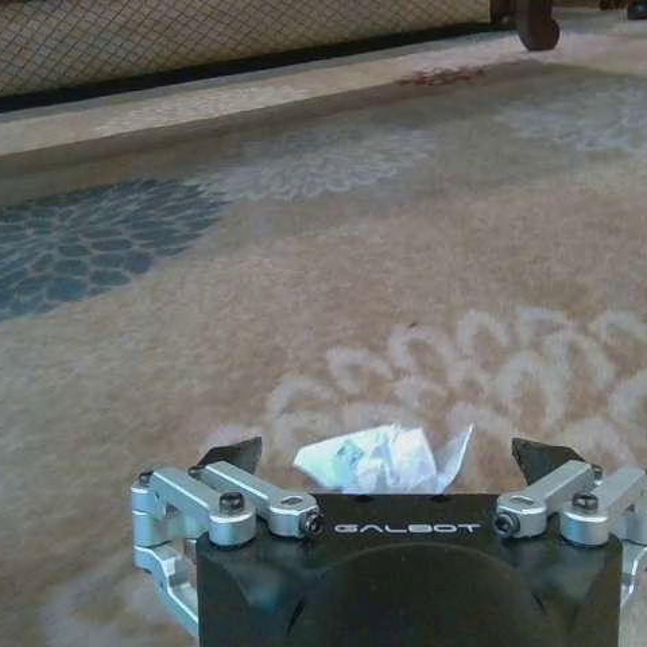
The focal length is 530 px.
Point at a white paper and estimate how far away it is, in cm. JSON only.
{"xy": [388, 458], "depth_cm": 24.6}
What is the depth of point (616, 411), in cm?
27.4
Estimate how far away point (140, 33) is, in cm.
142.5
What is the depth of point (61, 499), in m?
0.269
